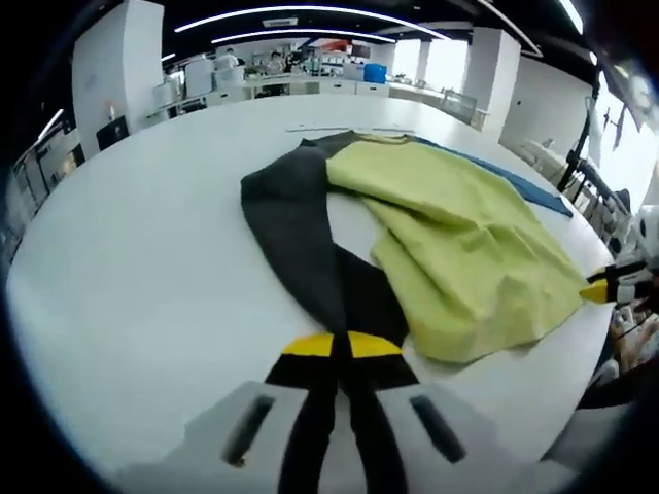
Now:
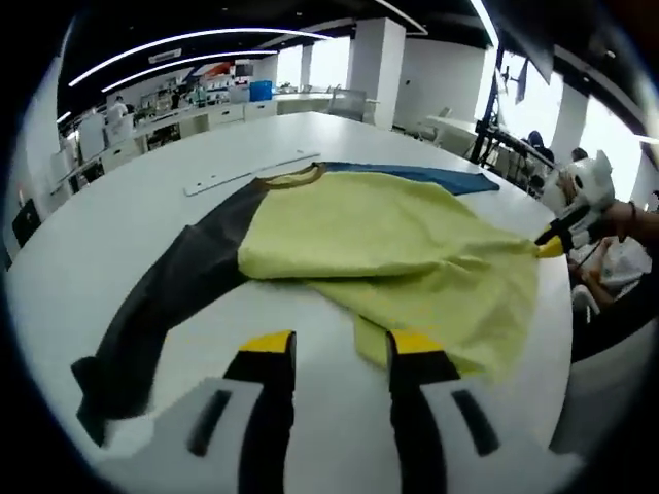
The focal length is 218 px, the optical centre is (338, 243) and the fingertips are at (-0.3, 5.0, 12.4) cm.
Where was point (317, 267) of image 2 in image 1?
[375, 188]
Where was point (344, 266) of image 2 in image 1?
[398, 195]
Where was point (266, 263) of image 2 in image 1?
[338, 175]
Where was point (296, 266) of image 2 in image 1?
[359, 182]
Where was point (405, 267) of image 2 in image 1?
[445, 214]
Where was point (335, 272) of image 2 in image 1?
[386, 196]
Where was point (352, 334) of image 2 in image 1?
[373, 238]
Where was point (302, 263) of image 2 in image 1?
[364, 183]
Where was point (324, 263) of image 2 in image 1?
[382, 188]
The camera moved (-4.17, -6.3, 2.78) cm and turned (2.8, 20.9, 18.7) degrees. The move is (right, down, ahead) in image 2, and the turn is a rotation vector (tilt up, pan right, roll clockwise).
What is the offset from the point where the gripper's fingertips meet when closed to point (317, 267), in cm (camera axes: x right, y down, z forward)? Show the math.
Same point in image 1: (375, 188)
Lens distortion: small
With the camera's turn undone = (375, 188) rotated by (-2.8, -20.9, -18.7) degrees = (278, 202)
Shift in y = 202 - 267 = -65 px
Pixels from centre = 202 - 243 = -41 px
Depth = (focal length × move down - pixels from centre × move ahead) / shift = (218 × (-6.3) - (-41) × 2.78) / (-65) = (-1373.4 - (-113.98)) / (-65) = -1259.42 / (-65) = 19.4 cm
Right of the camera = (x - centre x) × depth / focal length = (317 - 338) × 19.4 / 218 = -1.9 cm
Down from the camera = (y - centre y) × depth / focal length = (267 - 243) × 19.4 / 218 = 2.1 cm
From the fingertips = (right, down, depth) - fingertips = (-1.9, 2.1, 19.4) - (-0.3, 5.0, 12.4) = (-1.6, -2.9, 7.0) cm
If I closed now, would that point be between the fingertips? no
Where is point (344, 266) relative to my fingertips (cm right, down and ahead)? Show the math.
Same point in image 1: (398, 195)
Lens distortion: small
With the camera's turn undone = (398, 195) rotated by (-2.8, -20.9, -18.7) degrees = (302, 203)
Shift in y = 203 - 266 = -63 px
Pixels from centre = 203 - 243 = -40 px
Depth = (focal length × move down - pixels from centre × move ahead) / shift = (218 × (-6.3) - (-40) × 2.78) / (-63) = (-1373.4 - (-111.2)) / (-63) = -1262.2 / (-63) = 20.0 cm
Right of the camera = (x - centre x) × depth / focal length = (344 - 338) × 20.0 / 218 = 0.6 cm
Down from the camera = (y - centre y) × depth / focal length = (266 - 243) × 20.0 / 218 = 2.1 cm
From the fingertips = (right, down, depth) - fingertips = (0.6, 2.1, 20.0) - (-0.3, 5.0, 12.4) = (0.9, -2.9, 7.6) cm
If I closed now, would that point be between the fingertips? no
